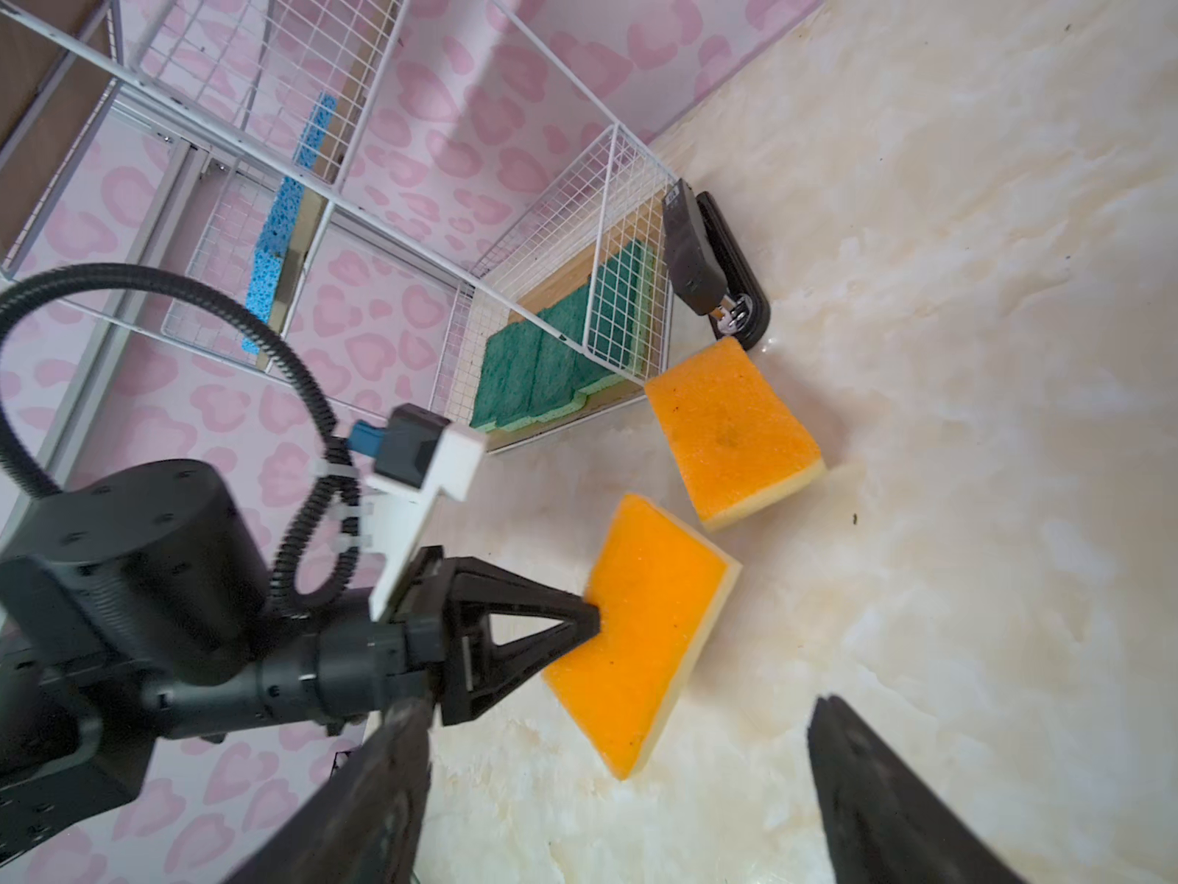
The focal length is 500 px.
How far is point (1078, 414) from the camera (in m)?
0.198
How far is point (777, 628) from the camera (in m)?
0.269
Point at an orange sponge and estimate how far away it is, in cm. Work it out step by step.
Position in the image: (662, 575)
Edges: (584, 732), (685, 526)
Size in pixels = √((685 - 584)² + (732 - 526)²) = 229 px
True size ≈ 11.5 cm
Distance from the camera = focal length · true size / size in pixels = 500 · 11.5 / 229 = 25.1 cm
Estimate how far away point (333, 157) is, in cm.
25.2
